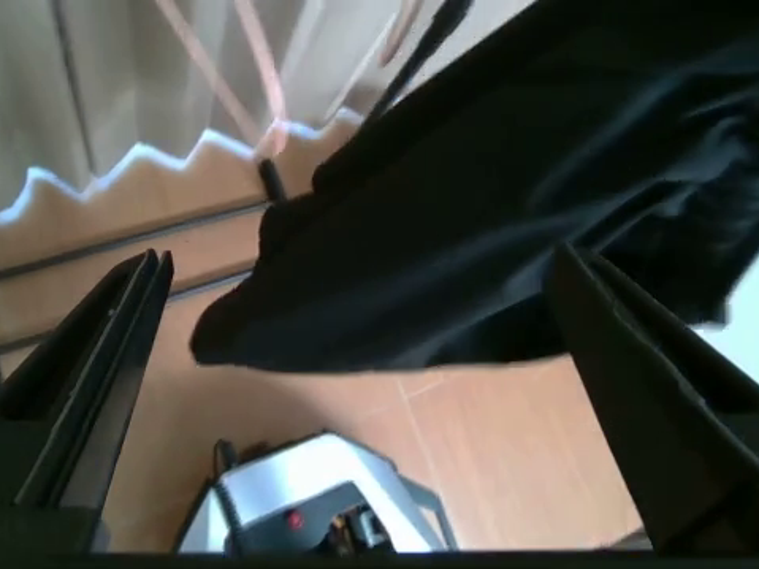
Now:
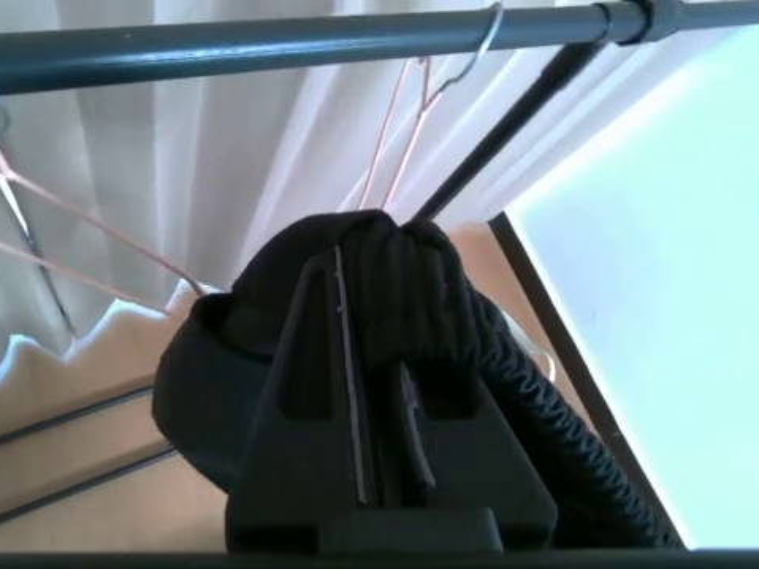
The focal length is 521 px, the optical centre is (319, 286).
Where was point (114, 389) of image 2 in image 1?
[135, 228]
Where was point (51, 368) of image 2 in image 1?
[69, 205]
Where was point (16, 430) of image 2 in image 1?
[39, 260]
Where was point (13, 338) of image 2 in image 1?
[31, 172]
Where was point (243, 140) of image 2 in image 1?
out of view
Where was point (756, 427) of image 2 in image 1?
out of view
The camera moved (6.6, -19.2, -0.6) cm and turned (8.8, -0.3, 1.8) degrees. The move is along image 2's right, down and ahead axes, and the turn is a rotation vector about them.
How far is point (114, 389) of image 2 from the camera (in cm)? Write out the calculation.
Match in image 1: (135, 228)
Lens distortion: small
With the camera's turn undone = (135, 228) rotated by (-8.8, 0.3, -1.8) degrees = (138, 314)
Parallax in y = 314 - 389 = -75 px
Pixels from centre = 314 - 286 = 28 px
Depth = (focal length * move down - pixels from centre * move ahead) / parallax = (521 * (-19.2) - 28 * (-0.6)) / (-75) = (-10003.2 - (-16.8)) / (-75) = -9986.4 / (-75) = 133.2 cm
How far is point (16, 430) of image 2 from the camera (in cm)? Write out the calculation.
Match in image 1: (39, 260)
Lens distortion: small
With the camera's turn undone = (39, 260) rotated by (-8.8, 0.3, -1.8) degrees = (42, 349)
Parallax in y = 349 - 430 = -81 px
Pixels from centre = 349 - 286 = 63 px
Depth = (focal length * move down - pixels from centre * move ahead) / parallax = (521 * (-19.2) - 63 * (-0.6)) / (-81) = (-10003.2 - (-37.8)) / (-81) = -9965.4 / (-81) = 123.0 cm
